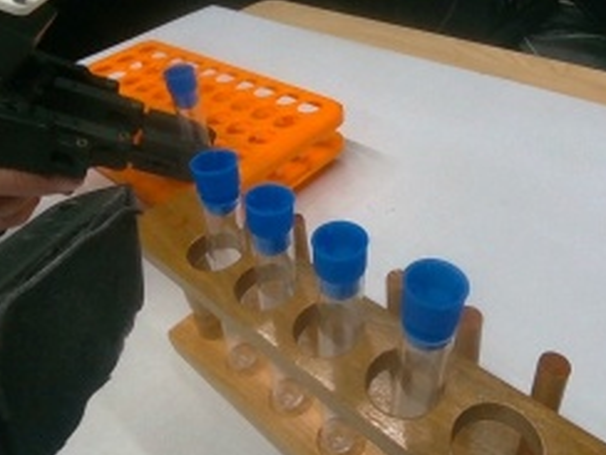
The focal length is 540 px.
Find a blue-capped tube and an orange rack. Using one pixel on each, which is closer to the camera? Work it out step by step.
Blue-capped tube: at (435, 282), depth ≈ 13.6 cm
Orange rack: at (274, 120), depth ≈ 36.0 cm
Depths: 13.6 < 36.0
Answer: blue-capped tube
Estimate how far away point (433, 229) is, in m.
0.33
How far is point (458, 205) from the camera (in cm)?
34.6
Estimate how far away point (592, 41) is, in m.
1.95
